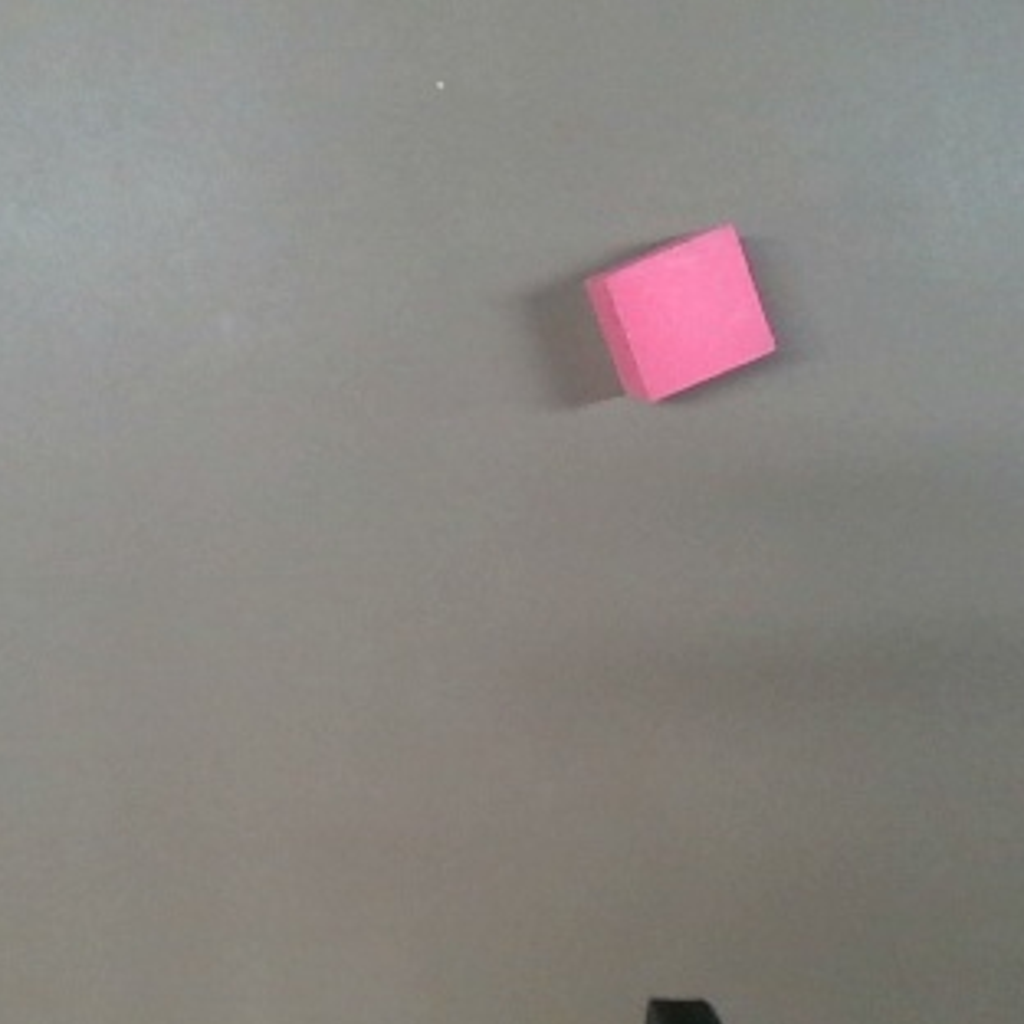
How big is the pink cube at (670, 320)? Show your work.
Real span ≈ 6.8 cm
Endpoints: (607, 345), (754, 287)
Apparent span = √((754 - 607)² + (345 - 287)²) = 158 px
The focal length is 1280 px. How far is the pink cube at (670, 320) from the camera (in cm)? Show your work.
Distance from the camera = focal length × real span / apparent span = 1280 × 6.8 / 158 = 55.1 cm
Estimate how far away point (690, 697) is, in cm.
65.3
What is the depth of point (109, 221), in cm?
61.5
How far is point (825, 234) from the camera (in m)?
0.60
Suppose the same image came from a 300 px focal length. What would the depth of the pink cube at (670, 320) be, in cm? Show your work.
Distance from the camera = focal length × real span / apparent span = 300 × 6.8 / 158 = 12.9 cm
